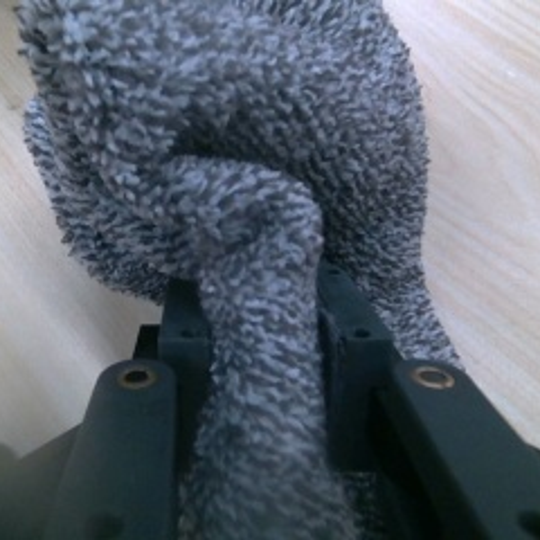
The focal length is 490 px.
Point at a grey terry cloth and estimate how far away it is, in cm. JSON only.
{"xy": [226, 140], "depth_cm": 8.2}
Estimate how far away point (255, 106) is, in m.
0.08
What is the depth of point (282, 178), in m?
0.08
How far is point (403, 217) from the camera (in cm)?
9.8
